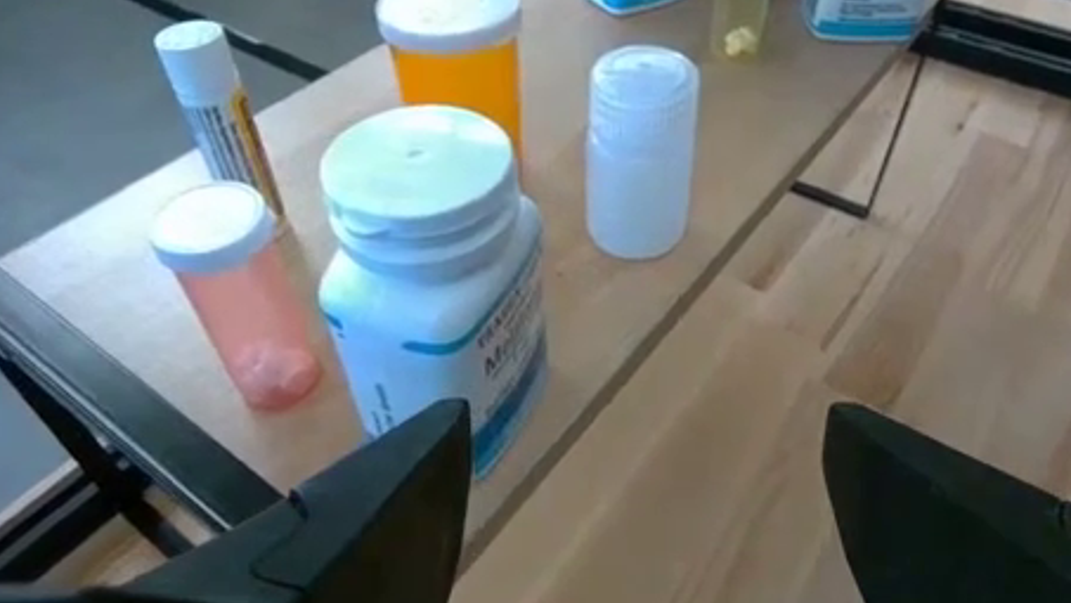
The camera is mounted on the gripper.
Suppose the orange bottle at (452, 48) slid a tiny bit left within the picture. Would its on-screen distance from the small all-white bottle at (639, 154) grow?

Yes

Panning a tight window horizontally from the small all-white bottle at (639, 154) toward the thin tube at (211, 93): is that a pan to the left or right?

Left

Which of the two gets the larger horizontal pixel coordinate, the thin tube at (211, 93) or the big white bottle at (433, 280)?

The big white bottle

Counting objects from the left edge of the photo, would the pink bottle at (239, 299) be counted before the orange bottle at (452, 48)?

Yes

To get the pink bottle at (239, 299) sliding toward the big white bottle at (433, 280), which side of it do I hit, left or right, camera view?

Left

